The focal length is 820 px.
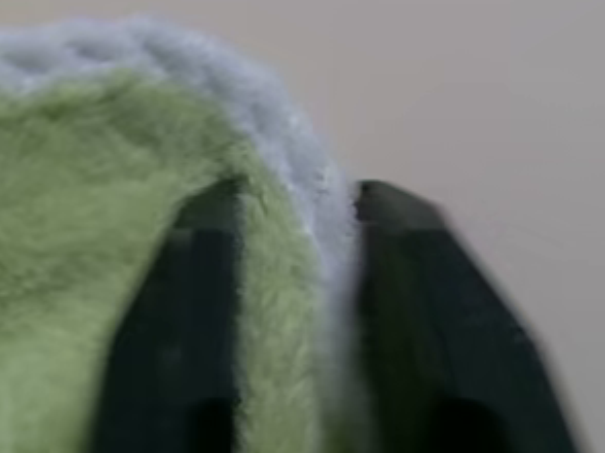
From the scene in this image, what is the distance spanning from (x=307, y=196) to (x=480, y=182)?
2.5cm

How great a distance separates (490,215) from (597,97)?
26mm

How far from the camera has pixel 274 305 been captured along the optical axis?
0.12 metres

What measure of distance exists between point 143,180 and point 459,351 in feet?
0.18

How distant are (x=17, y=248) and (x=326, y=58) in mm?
55

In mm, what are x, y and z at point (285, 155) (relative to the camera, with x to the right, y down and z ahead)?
(-3, -11, 121)

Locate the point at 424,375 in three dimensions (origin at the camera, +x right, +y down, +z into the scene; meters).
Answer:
(0.013, 0.015, 0.087)

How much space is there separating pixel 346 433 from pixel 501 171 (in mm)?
44

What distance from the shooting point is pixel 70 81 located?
0.12 metres

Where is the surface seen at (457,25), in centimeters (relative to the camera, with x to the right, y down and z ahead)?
(2.5, -3.2, 12.9)

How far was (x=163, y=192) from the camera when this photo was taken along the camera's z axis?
0.12 meters

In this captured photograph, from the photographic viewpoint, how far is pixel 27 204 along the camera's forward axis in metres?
0.12

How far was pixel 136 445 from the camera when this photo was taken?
0.08 m

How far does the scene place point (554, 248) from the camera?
0.386ft

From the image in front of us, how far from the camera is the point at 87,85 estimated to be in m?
0.12

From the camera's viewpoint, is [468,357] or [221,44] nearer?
[468,357]

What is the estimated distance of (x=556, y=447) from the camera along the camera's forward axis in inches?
3.11

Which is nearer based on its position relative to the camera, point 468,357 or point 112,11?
point 468,357

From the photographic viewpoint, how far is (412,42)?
128mm
